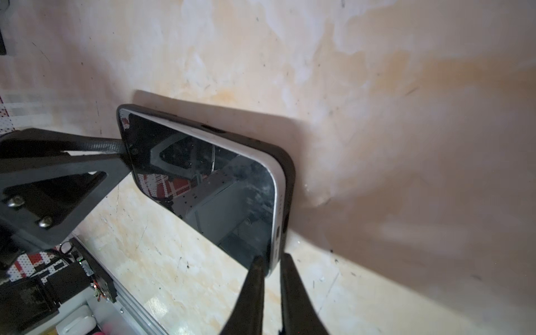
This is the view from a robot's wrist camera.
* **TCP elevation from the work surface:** 22 mm
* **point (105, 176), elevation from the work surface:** 31 mm
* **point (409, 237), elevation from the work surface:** 0 mm
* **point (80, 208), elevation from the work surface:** 48 mm
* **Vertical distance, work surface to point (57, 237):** 64 mm
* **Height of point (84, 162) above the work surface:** 40 mm
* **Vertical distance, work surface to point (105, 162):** 30 mm
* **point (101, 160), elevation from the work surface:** 32 mm
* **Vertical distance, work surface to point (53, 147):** 44 mm
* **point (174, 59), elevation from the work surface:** 0 mm
